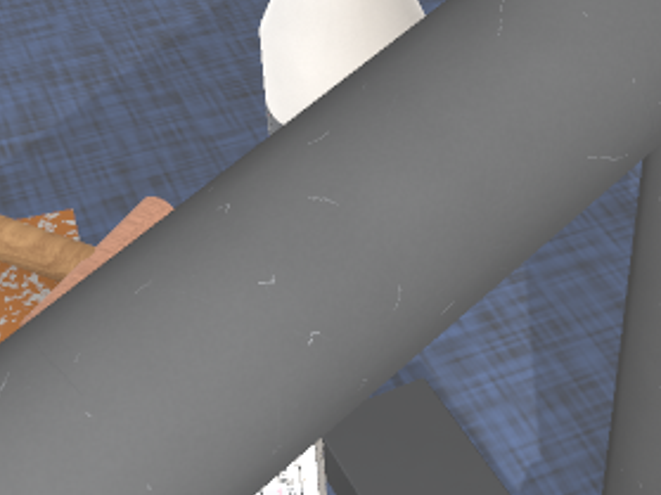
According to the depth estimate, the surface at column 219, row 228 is 212mm from the camera.
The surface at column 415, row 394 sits 660mm from the camera.
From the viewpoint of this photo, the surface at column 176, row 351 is 203mm away.
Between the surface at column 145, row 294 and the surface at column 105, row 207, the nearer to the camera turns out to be the surface at column 145, row 294.
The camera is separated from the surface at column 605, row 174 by 231mm.
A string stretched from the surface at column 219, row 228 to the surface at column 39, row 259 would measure 569mm.
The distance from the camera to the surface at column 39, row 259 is 763mm.
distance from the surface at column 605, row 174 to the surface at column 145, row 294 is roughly 80mm
